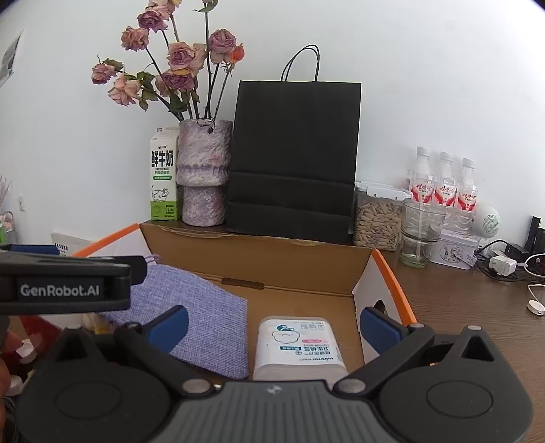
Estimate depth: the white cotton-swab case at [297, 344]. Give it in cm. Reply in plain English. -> 17.8 cm, roughly.
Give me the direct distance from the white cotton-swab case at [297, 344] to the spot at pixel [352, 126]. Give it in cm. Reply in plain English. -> Around 40.7 cm, point to point.
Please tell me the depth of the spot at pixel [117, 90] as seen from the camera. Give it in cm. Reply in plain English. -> 43.2 cm, roughly.
